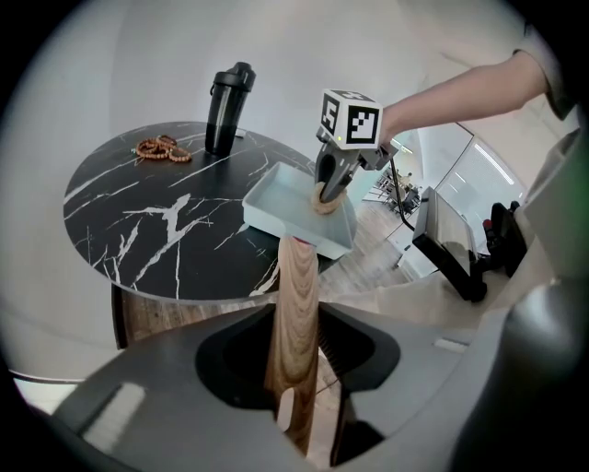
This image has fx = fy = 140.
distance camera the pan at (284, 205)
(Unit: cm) 25.9 centimeters
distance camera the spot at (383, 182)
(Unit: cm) 271.1 centimeters
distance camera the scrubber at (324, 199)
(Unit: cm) 27.0 centimeters
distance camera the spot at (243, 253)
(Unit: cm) 15.5 centimeters
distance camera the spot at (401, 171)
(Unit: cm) 267.0 centimeters
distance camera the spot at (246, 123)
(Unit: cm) 67.4 centimeters
